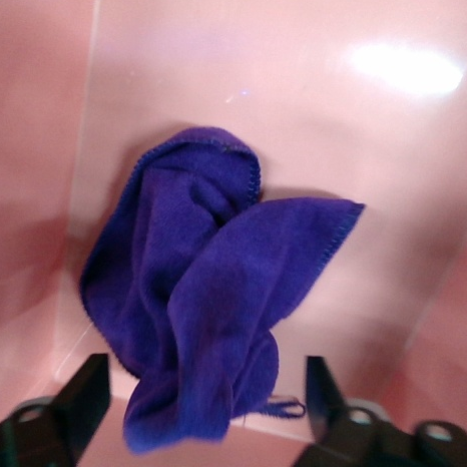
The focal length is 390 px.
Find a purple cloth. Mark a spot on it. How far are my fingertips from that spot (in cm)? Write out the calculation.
Where the fingertips would meet: pixel (211, 369), depth ~ 16.4 cm
Purple cloth: pixel (195, 267), depth ~ 17.4 cm
Forward = object depth - fingertip depth = 17.4 - 16.4 = 1.0 cm
Right of the fingertips ~ -0.8 cm
Down from the fingertips ~ -4.2 cm
Distance = sqrt(forward**2 + right**2 + down**2) = sqrt(1.0**2 + (-0.8)**2 + (-4.2)**2) = 4.4 cm
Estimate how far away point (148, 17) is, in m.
0.18
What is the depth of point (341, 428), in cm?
10.4
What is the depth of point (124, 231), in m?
0.21
